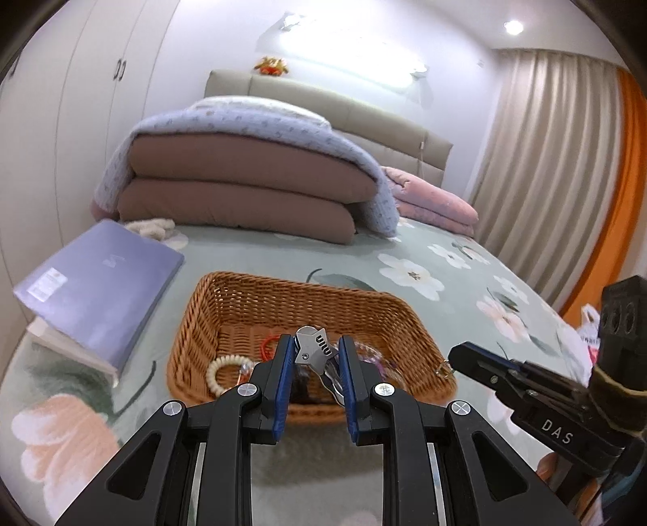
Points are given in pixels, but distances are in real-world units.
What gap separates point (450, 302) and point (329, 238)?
340mm

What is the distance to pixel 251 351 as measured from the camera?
0.27 meters

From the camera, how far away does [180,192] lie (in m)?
0.47

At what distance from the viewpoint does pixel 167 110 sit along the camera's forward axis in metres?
1.22

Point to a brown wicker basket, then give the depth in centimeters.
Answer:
[291,283], 31.8 centimeters

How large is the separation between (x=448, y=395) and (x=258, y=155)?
547 mm

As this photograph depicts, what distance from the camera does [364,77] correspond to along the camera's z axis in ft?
4.52

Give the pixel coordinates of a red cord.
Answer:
(269,344)

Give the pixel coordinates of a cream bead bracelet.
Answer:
(218, 370)

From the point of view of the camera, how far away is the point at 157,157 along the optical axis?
40.9 centimetres

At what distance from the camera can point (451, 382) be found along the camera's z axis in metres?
0.23

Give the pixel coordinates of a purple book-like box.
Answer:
(101, 283)

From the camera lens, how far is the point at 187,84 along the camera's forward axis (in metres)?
1.15

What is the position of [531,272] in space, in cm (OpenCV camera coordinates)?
(154.4, -3.5, 131.8)

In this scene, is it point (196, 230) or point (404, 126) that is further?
point (404, 126)

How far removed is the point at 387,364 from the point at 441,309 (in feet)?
0.87

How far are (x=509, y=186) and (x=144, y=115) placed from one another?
112.69 inches

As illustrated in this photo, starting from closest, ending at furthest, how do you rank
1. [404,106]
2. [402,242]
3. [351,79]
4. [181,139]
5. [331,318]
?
[331,318] → [181,139] → [402,242] → [351,79] → [404,106]

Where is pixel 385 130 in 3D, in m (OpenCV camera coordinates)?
(0.470, -1.022, 1.485)

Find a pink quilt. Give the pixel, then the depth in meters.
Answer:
[433,198], 1.198 meters

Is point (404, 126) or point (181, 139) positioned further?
point (404, 126)

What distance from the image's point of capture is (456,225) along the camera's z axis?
1.31 metres
